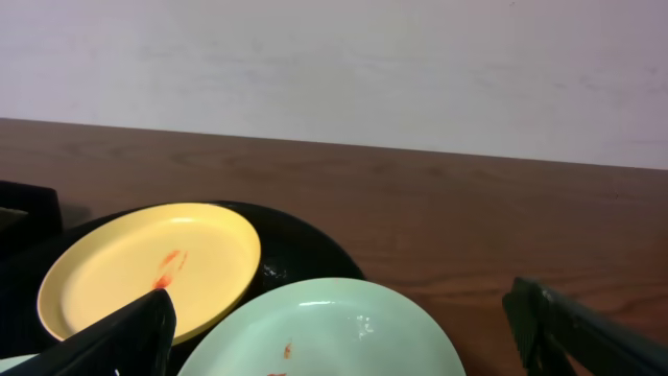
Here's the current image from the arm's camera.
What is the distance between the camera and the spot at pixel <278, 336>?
approx. 260 millimeters
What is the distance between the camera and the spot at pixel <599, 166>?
approx. 575 millimeters
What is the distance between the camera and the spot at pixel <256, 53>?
approx. 547 millimeters
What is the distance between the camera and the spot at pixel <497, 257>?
approx. 365 millimeters
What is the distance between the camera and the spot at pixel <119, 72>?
approx. 587 millimeters
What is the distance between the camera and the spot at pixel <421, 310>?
approx. 260 millimeters
